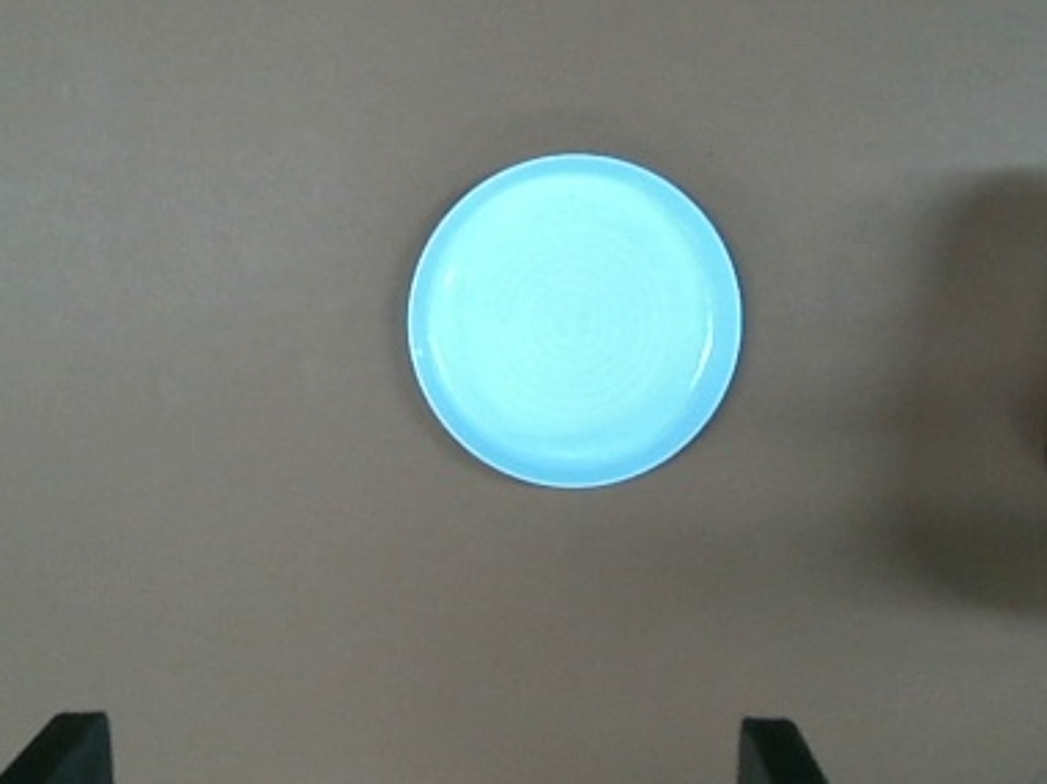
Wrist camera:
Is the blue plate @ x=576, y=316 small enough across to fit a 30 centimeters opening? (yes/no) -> yes
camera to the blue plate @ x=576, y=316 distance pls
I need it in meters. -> Roughly 0.607 meters.
